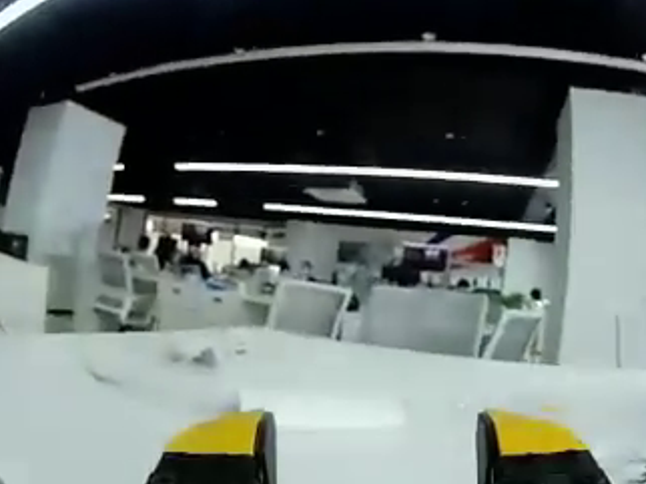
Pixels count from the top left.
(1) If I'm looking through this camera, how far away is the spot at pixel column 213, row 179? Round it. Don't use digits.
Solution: Five hundred eighteen centimetres.
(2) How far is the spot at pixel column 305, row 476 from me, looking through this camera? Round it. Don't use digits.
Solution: Thirty-five centimetres.
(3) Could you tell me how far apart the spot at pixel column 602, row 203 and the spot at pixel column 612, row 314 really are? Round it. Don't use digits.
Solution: Seventy-eight centimetres.
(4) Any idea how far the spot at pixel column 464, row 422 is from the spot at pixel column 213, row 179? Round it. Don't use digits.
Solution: Five hundred centimetres.
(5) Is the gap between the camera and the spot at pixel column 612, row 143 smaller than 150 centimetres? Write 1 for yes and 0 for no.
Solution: 0
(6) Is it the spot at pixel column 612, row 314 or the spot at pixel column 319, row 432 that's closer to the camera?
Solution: The spot at pixel column 319, row 432.
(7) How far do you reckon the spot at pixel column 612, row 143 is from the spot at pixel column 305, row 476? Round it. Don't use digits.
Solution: Three hundred sixteen centimetres.
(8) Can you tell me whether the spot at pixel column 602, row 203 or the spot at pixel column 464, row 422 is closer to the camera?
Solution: The spot at pixel column 464, row 422.
